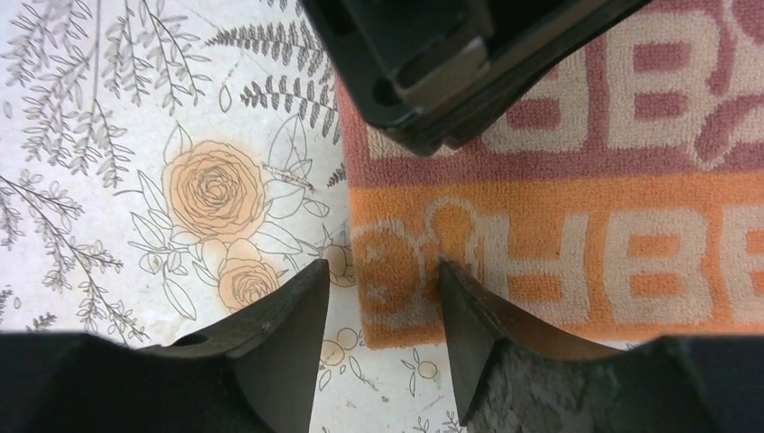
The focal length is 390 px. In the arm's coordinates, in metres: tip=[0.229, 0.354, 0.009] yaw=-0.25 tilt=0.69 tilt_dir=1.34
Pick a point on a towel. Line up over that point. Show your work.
Towel: pixel (593, 207)
Spot straight below the gripper: (383, 266)
Gap right in the image ≈ 0.073 m
Gap up in the image ≈ 0.025 m
Image right, in the arm's axes = (cos(yaw), sin(yaw)) = (cos(-0.25), sin(-0.25)) = (0.969, -0.247)
Image up, in the arm's axes = (-sin(yaw), cos(yaw)) = (0.247, 0.969)
Move = gap right × image right + gap up × image up = 0.073 × (0.969, -0.247) + 0.025 × (0.247, 0.969) = (0.077, 0.006) m
Target = tip + move = (0.229, 0.354) + (0.077, 0.006) = (0.306, 0.360) m
Distance to move = √(0.077² + 0.006²) = 0.077 m
Lined up before the move (within 0.02 m)? 0.077 ≥ 0.02, so no
